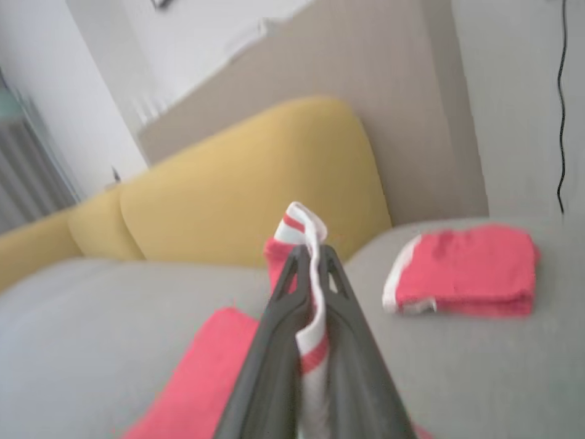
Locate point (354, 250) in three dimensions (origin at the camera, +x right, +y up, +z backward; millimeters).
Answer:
(143, -71, -679)

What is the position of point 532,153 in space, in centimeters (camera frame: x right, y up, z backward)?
(65.0, 18.2, -76.7)

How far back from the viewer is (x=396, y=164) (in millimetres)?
782

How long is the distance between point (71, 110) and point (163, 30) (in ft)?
3.275

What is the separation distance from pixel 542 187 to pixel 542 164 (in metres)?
0.066

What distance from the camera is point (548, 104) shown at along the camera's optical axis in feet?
2.305

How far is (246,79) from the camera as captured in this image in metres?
1.010

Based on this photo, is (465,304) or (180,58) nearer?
(465,304)

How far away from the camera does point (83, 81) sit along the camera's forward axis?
176.8 centimetres

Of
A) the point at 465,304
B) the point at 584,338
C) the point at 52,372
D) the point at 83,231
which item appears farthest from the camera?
the point at 83,231

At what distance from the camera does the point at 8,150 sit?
280.9cm

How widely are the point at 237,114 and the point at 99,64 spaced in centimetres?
102.0

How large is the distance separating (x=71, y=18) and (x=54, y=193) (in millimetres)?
2064

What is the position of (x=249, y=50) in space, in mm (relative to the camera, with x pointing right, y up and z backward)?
(-132, 524, -958)

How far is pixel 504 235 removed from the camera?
34.7 centimetres

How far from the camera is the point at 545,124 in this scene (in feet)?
2.378

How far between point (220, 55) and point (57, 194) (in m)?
2.633

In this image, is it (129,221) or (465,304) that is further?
(129,221)

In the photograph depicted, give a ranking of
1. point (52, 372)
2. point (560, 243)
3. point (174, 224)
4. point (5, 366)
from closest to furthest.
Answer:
point (560, 243) → point (52, 372) → point (5, 366) → point (174, 224)

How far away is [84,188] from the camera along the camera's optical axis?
8.795ft

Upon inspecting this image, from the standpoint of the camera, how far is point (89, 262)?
66.54 inches

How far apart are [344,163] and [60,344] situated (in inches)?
30.55
